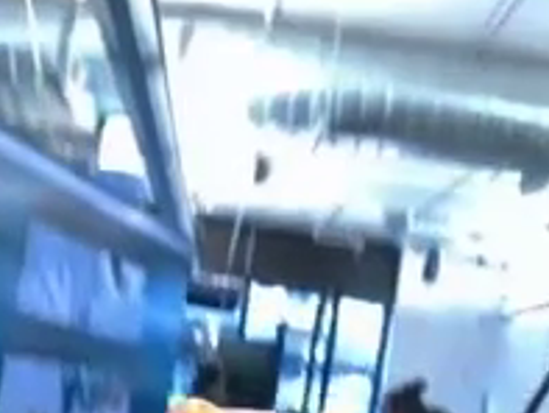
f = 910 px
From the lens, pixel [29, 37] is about 4389 mm away.
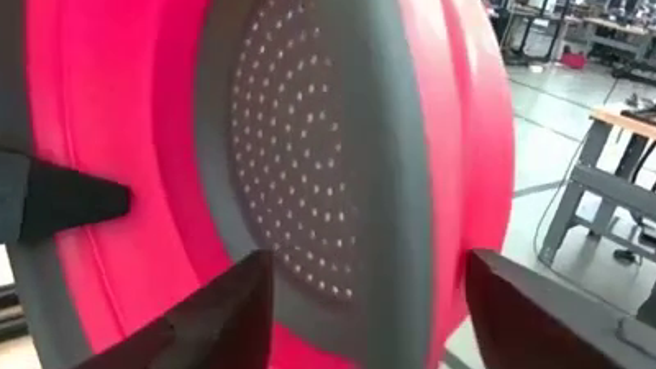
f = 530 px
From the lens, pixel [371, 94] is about 70 mm away.
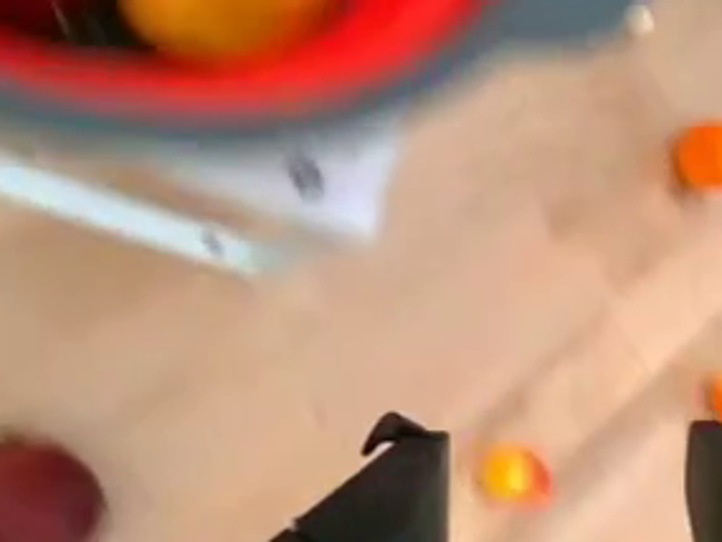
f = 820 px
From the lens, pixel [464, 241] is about 407 mm away.
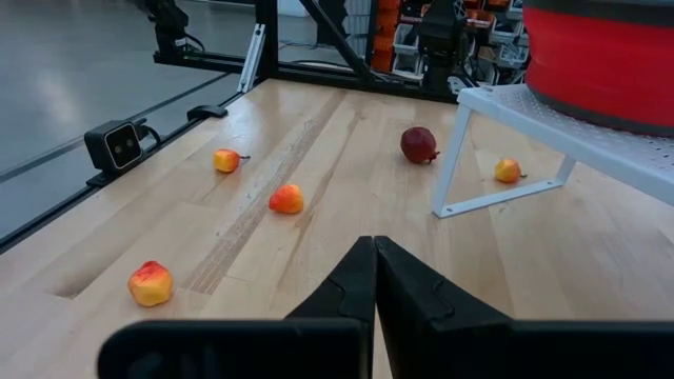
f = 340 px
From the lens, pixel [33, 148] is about 1989 mm away.
